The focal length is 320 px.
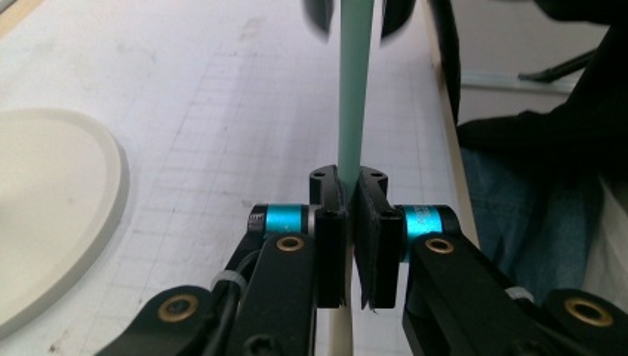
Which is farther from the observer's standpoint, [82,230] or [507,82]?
[507,82]

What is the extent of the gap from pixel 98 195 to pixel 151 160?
48mm

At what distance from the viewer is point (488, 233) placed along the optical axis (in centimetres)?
31.6

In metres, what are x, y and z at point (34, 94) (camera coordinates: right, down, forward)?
(-0.280, -0.083, 0.321)

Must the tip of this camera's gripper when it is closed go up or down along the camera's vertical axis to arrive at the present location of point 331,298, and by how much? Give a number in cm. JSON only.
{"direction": "down", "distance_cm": 2.5}

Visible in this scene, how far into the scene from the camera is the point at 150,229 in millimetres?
236

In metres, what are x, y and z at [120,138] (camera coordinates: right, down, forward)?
(-0.173, -0.034, 0.287)

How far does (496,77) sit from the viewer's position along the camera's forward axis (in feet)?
3.933

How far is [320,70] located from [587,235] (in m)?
0.289

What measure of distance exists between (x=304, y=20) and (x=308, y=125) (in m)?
0.177

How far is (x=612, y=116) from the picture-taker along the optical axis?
0.252 metres

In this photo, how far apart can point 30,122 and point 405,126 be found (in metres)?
0.335

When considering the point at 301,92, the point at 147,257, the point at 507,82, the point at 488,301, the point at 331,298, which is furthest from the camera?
the point at 507,82

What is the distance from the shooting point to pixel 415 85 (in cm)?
32.4

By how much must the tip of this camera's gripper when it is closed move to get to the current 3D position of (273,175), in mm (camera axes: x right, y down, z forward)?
(-43, -7, 150)

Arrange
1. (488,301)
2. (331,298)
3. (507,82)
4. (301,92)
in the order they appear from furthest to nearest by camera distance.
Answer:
1. (507,82)
2. (301,92)
3. (331,298)
4. (488,301)

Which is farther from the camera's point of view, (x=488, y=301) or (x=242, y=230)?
(x=242, y=230)

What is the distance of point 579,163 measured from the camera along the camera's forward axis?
29.8 centimetres

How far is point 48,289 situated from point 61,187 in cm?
8.1

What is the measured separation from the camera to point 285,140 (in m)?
0.284

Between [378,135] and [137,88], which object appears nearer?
[378,135]

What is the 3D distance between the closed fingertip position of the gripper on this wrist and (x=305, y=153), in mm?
166

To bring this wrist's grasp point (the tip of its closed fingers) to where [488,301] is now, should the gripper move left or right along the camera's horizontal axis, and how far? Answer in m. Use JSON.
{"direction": "right", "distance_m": 0.020}

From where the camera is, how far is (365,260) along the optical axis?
8.9 centimetres

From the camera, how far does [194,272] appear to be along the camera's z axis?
0.218 m

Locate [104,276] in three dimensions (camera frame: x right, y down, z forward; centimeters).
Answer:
(-14.2, 6.8, 21.7)

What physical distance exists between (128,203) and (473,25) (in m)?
1.510
